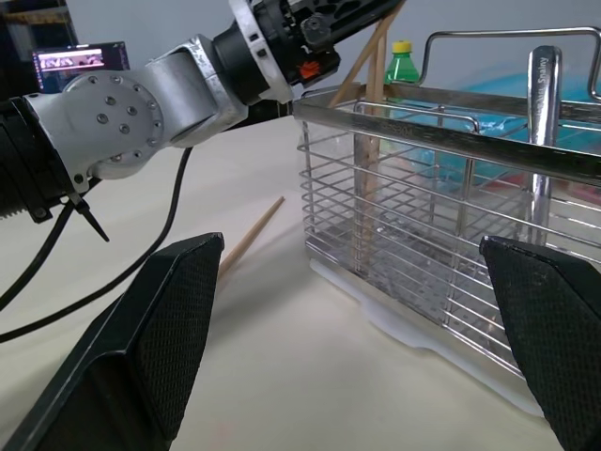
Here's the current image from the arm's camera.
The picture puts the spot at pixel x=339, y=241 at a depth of 30.1 centimeters.
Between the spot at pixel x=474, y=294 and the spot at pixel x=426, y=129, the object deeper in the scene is the spot at pixel x=474, y=294.
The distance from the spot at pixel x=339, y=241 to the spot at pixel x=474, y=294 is 11.7 centimeters.
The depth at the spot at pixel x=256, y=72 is 21.6 centimeters.
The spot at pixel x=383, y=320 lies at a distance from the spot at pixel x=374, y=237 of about 6.0 centimeters.
